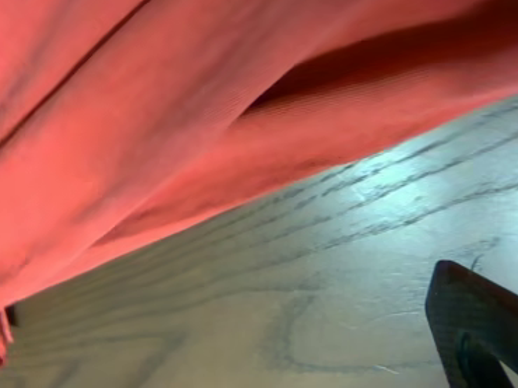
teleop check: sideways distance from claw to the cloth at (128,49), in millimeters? Left: 28 mm
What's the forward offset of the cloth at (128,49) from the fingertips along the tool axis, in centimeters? 9.6 cm
